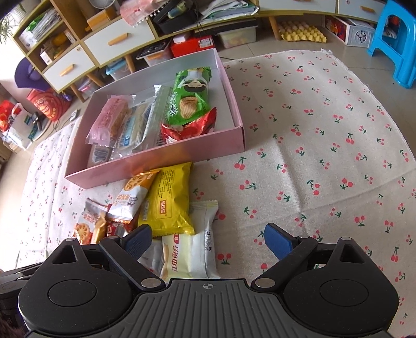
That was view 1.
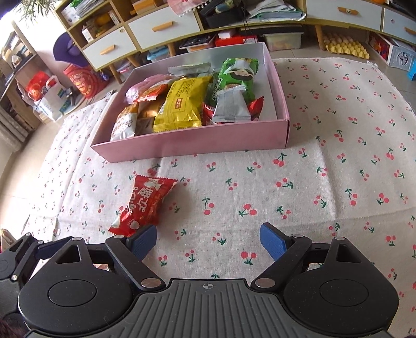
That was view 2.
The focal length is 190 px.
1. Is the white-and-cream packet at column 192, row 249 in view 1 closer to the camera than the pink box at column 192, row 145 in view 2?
yes
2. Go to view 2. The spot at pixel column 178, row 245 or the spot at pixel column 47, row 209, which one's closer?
the spot at pixel column 178, row 245
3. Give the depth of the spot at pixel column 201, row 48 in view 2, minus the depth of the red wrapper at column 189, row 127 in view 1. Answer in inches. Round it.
26 in
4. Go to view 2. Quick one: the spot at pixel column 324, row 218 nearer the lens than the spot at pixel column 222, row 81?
yes
